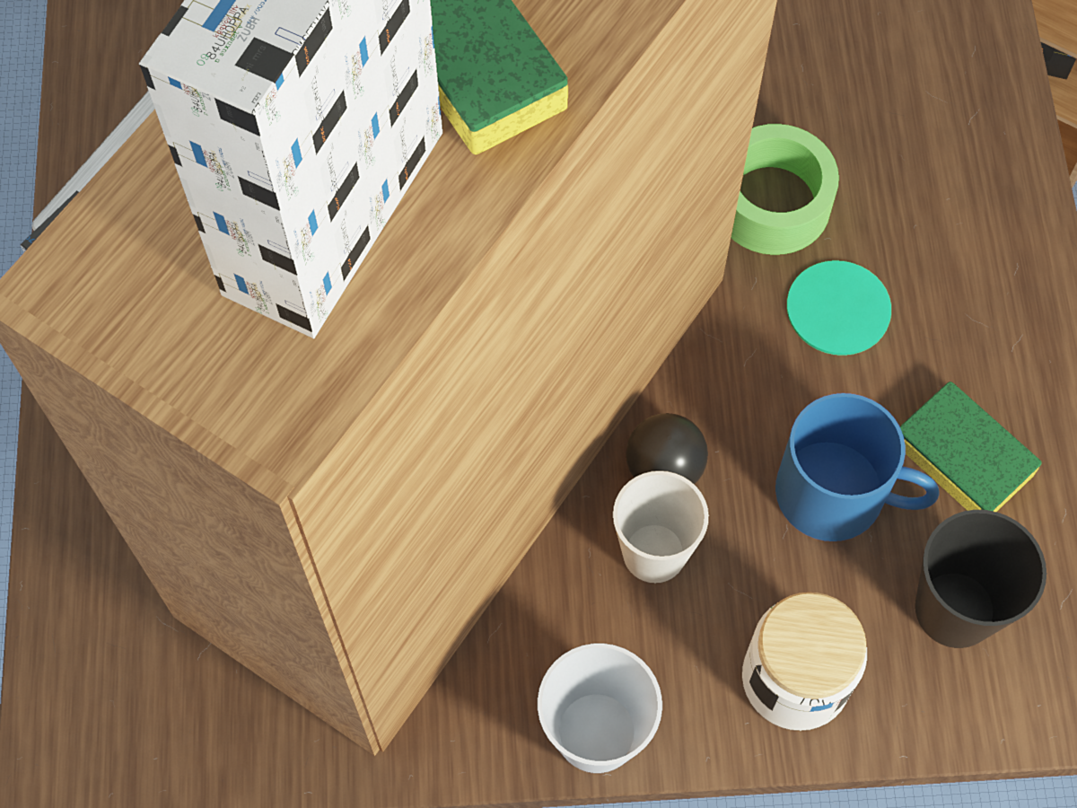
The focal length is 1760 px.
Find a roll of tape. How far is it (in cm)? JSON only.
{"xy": [803, 163], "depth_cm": 156.3}
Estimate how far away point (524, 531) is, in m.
1.388
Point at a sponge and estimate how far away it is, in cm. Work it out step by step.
Position in the image: (493, 71)
Edges: (438, 85), (535, 35)
Size in pixels = sqrt((535 - 438)^2 + (85 - 35)^2) = 109 px
Physical size: about 6.1 cm
Depth = focal length * physical size / size in pixels = 1760 * 6.1 / 109 = 98.5 cm
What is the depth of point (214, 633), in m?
1.354
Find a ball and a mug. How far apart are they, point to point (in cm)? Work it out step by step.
Ball: pixel (667, 447), depth: about 140.5 cm
Mug: pixel (844, 463), depth: about 146.6 cm
Gap in the image plane: about 15.3 cm
Depth gap = 146.6 - 140.5 = 6.1 cm
Distance = sqrt(gap in the image plane^2 + depth gap^2) = sqrt(15.3^2 + 6.1^2) = 16.5 cm
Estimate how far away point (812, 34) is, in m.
1.648
